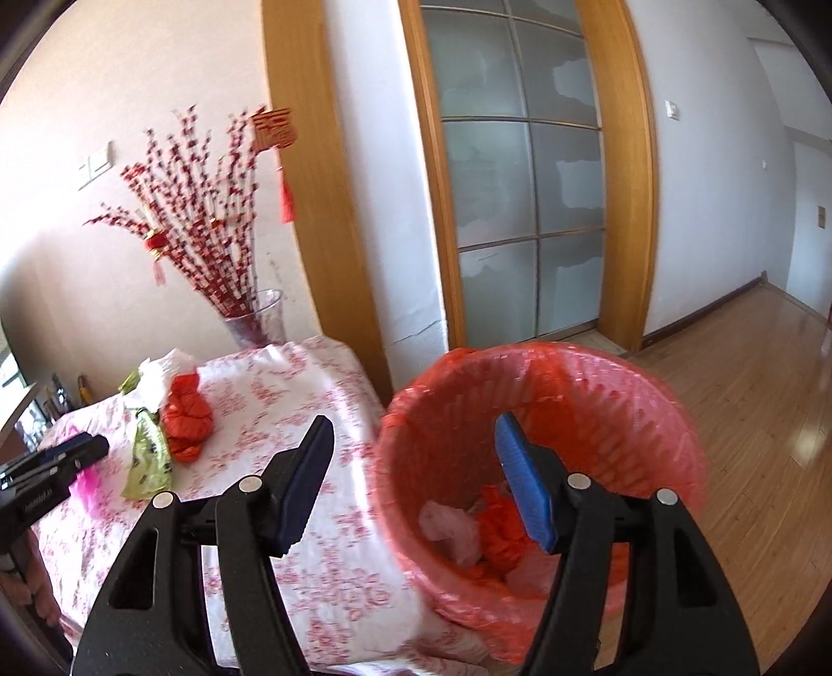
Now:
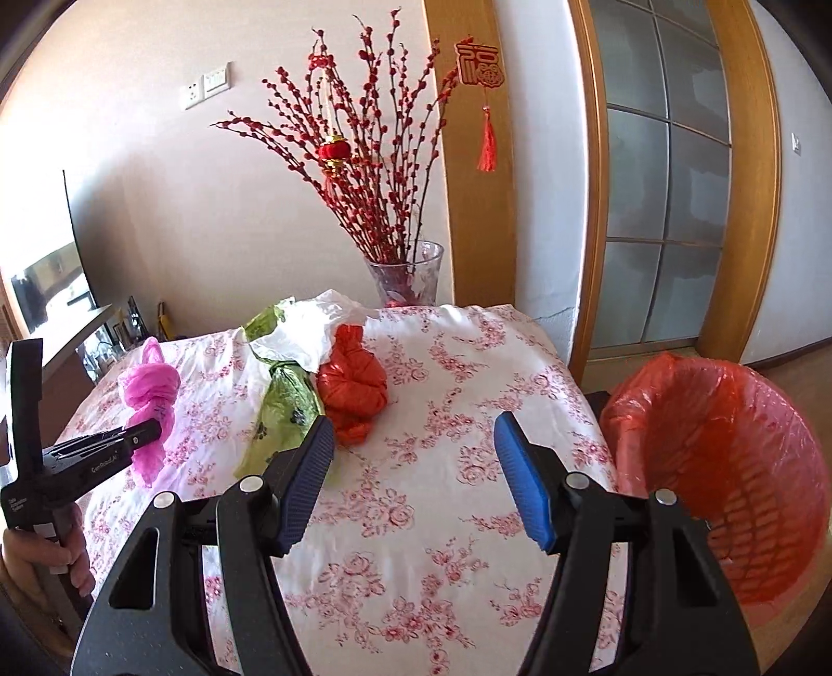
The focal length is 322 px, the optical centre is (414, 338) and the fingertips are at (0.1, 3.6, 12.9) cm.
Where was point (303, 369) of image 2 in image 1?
[151, 412]
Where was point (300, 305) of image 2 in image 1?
[151, 364]
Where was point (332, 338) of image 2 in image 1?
[169, 386]
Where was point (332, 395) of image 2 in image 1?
[169, 428]
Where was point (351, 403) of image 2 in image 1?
[181, 432]
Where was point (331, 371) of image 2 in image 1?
[169, 410]
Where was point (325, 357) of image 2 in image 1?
[164, 401]
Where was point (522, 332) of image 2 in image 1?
[321, 357]
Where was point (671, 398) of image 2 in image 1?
[463, 391]
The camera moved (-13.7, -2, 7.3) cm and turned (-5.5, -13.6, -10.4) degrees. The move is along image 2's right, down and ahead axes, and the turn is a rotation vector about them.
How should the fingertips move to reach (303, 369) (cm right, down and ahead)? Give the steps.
Match in image 1: (151, 412)
Lens distortion: too large to triangulate
Depth ≈ 25.5 cm
Right of the camera ≈ -9.2 cm
Down from the camera ≈ 2.6 cm
From the fingertips = (right, down, depth) − fingertips = (-9.2, 2.6, 25.5) − (0.1, 3.6, 12.9) = (-9.3, -1.0, 12.6) cm
If I closed now, would that point be between the fingertips? no
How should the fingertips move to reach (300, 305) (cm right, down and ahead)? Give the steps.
Match in image 1: (151, 364)
Lens distortion: too large to triangulate
Depth ≈ 28.8 cm
Right of the camera ≈ -10.7 cm
Down from the camera ≈ -3.1 cm
From the fingertips = (right, down, depth) − fingertips = (-10.7, -3.1, 28.8) − (0.1, 3.6, 12.9) = (-10.8, -6.7, 15.9) cm
If I closed now, would that point be between the fingertips? no
